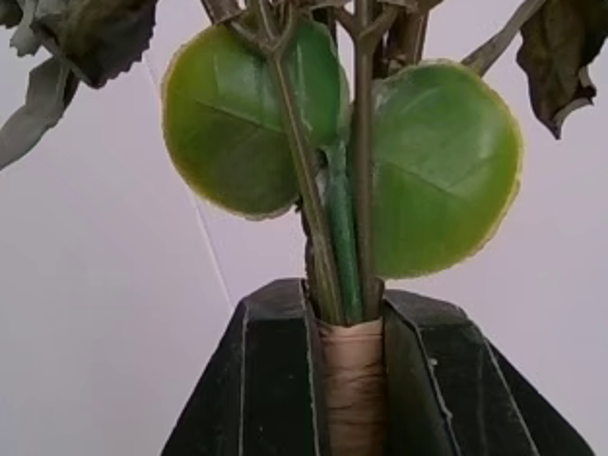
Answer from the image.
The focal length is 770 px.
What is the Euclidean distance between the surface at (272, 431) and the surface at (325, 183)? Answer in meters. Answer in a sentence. Measured point to point, the surface at (272, 431) and the surface at (325, 183) are 0.038 m apart.
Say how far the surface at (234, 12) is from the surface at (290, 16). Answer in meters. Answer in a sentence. Measured point to point, the surface at (234, 12) and the surface at (290, 16) are 0.009 m apart.
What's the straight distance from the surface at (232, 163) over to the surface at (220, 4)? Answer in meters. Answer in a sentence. A string stretched from the surface at (232, 163) to the surface at (220, 4) would measure 0.021 m.
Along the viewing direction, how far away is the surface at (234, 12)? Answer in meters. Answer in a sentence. The distance from the camera to the surface at (234, 12) is 0.099 m.
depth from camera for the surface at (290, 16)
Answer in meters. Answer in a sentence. The camera sees the surface at (290, 16) at a depth of 0.095 m.
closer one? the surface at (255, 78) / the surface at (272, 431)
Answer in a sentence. Between the surface at (255, 78) and the surface at (272, 431), the one closer to the camera is the surface at (272, 431).
